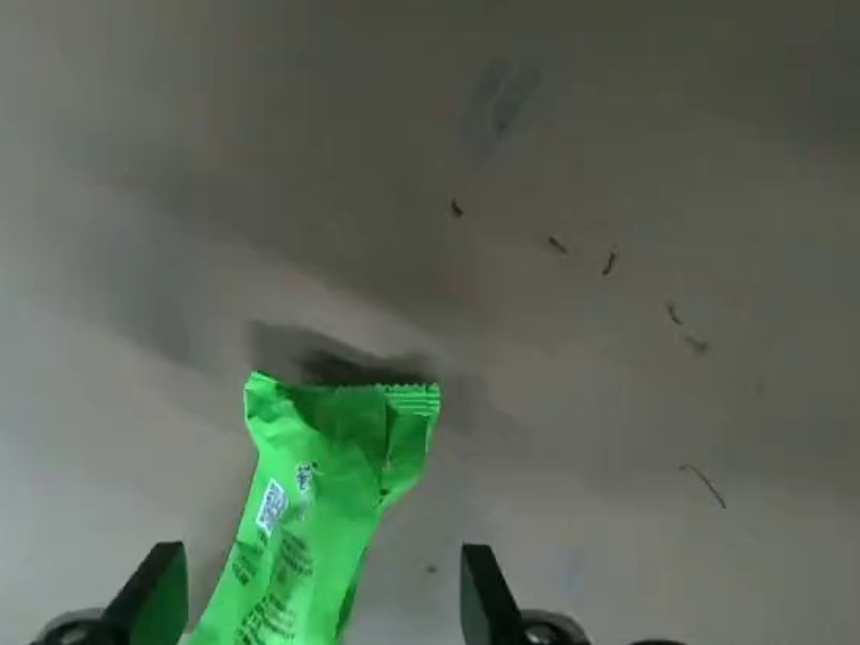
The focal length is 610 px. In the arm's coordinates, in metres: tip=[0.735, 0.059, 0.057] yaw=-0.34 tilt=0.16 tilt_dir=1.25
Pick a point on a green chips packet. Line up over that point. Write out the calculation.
Green chips packet: pixel (342, 451)
Where the gripper would land: (327, 556)
Error right in the picture ~ 0.004 m
Error up in the picture ~ 0.026 m
Picture right, in the arm's axes = (cos(yaw), sin(yaw)) = (cos(-0.34), sin(-0.34)) = (0.943, -0.333)
Picture up, in the arm's axes = (-sin(yaw), cos(yaw)) = (0.333, 0.943)
Move = error right * picture right + error up * picture up = 0.004 * (0.943, -0.333) + 0.026 * (0.333, 0.943) = (0.012, 0.023) m
New position = tip + move = (0.735, 0.059) + (0.012, 0.023) = (0.747, 0.082) m
Length of the move = sqrt(0.012**2 + 0.023**2) = 0.026 m
Lined up already (within 0.02 m)? 0.026 >= 0.02, so no
